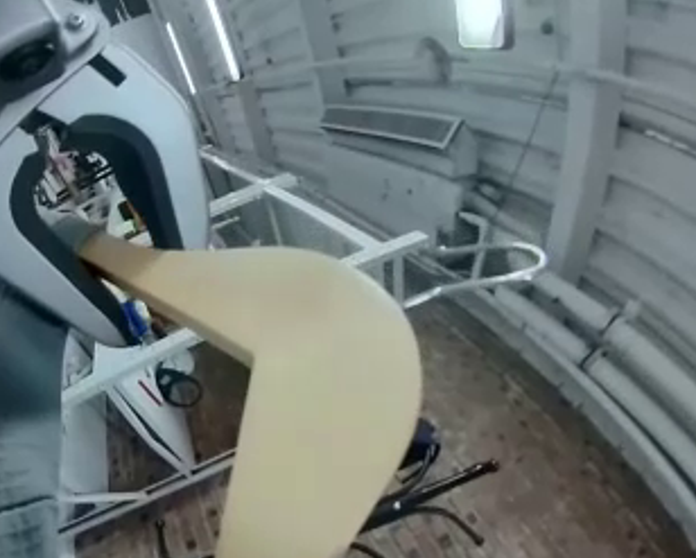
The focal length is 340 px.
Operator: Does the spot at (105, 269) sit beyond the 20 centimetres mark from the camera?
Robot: No
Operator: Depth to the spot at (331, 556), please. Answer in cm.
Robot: Approximately 6.3 centimetres
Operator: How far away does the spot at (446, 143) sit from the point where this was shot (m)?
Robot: Approximately 1.660 metres
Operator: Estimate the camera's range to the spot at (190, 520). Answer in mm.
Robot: Approximately 945 millimetres
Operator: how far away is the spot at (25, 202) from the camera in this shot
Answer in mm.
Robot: Approximately 98 millimetres
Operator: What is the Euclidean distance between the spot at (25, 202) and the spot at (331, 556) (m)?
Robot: Approximately 0.158 metres
